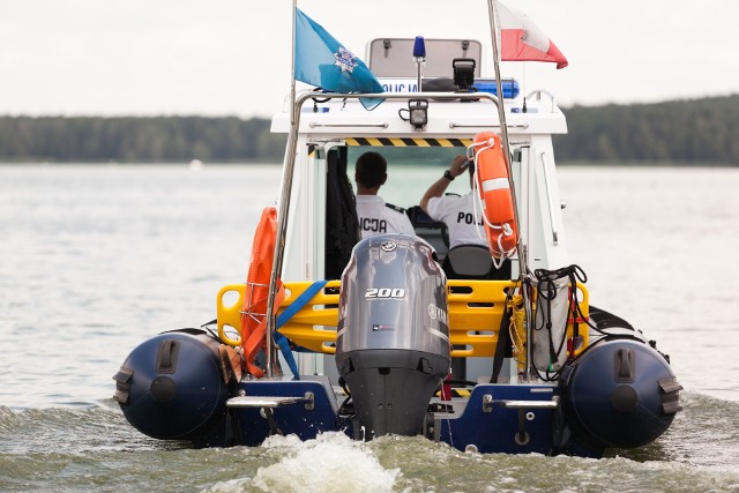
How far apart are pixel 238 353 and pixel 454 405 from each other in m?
1.20

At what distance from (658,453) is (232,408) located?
4.90m

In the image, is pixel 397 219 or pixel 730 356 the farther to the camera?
pixel 730 356

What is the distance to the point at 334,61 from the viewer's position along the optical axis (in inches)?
546

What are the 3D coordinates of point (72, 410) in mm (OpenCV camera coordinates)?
(-2196, 1211, 20067)

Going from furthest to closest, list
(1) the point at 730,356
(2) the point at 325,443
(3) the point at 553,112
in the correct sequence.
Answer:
(1) the point at 730,356, (3) the point at 553,112, (2) the point at 325,443

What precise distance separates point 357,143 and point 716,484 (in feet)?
14.3

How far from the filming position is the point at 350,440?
13.0 m

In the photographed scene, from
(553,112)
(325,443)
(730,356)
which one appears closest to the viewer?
(325,443)

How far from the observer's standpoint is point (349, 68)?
1384 centimetres

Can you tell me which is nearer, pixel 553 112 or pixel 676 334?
pixel 553 112

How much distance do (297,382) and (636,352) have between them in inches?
67.5

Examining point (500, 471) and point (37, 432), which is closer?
point (500, 471)

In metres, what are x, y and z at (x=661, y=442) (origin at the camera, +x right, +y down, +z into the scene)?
(2.00, 1.35, 18.64)

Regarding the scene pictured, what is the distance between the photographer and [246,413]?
46.6 feet

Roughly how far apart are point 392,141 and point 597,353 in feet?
11.1

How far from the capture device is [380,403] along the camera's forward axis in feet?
42.1

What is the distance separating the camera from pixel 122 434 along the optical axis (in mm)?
18594

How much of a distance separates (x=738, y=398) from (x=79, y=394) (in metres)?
5.43

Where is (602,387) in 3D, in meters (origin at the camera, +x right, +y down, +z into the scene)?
(1.15, 0.70, 13.48)

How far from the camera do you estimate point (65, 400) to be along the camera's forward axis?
21.7 m

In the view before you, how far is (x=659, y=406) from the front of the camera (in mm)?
13485

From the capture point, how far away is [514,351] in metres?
14.3
